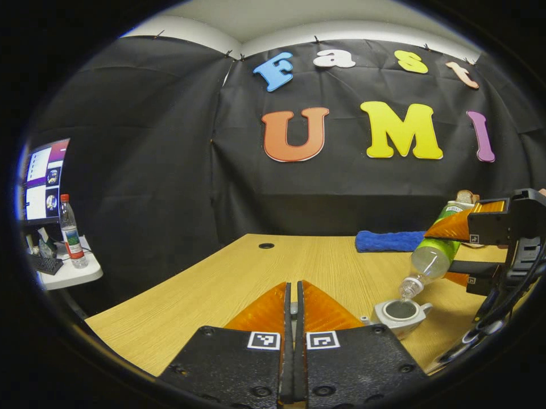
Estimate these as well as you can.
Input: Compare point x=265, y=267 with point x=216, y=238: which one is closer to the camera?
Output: point x=265, y=267
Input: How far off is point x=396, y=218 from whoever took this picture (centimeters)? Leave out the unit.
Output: 56.9
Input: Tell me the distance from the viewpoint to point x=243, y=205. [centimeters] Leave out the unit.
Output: 83.0
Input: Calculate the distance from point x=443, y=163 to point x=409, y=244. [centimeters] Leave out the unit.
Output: 41.0
